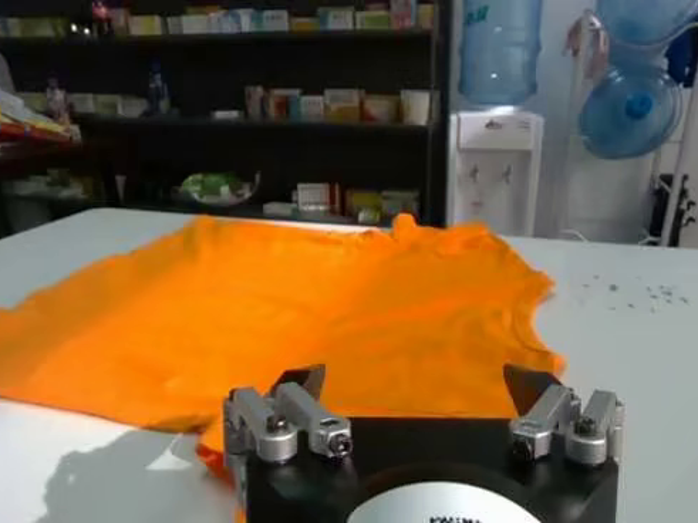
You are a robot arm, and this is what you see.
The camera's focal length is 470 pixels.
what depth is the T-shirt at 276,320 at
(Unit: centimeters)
47.6 centimeters

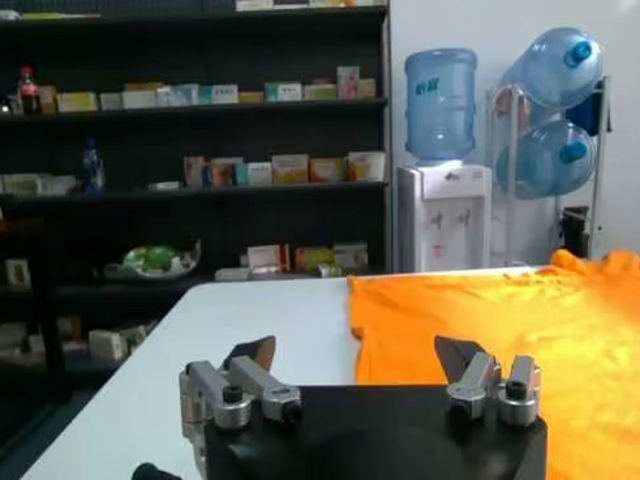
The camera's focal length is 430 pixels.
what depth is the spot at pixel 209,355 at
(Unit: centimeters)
46.2 centimeters

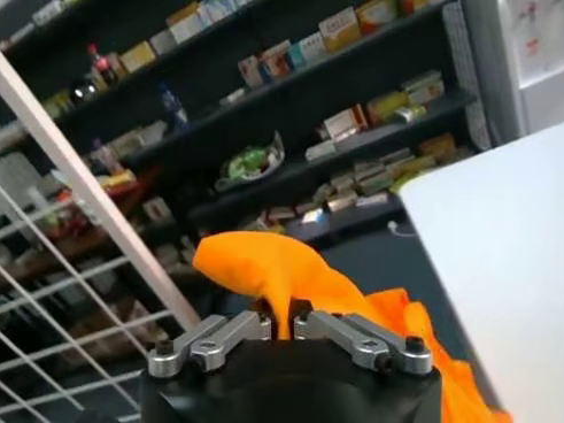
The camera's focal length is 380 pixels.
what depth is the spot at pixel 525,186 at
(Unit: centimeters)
49.1 centimeters

